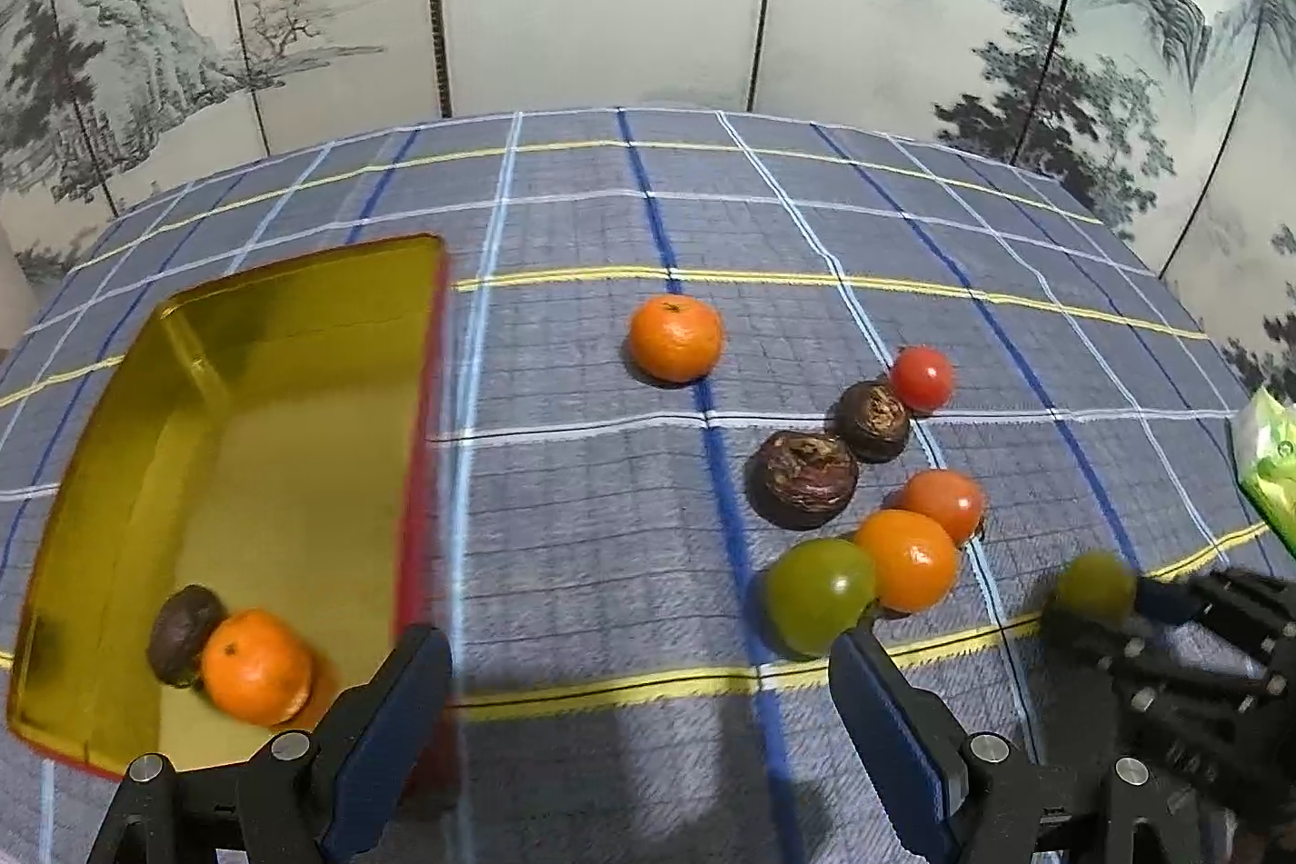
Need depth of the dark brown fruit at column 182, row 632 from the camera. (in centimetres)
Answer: Approximately 13.4 cm.
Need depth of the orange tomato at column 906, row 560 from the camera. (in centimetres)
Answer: Approximately 16.7 cm.
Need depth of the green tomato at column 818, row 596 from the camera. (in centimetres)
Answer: Approximately 15.6 cm.
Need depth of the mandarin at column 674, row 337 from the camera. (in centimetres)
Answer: Approximately 22.6 cm.
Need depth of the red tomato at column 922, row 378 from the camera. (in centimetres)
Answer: Approximately 22.8 cm.
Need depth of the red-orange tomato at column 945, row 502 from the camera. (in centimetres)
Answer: Approximately 18.3 cm.
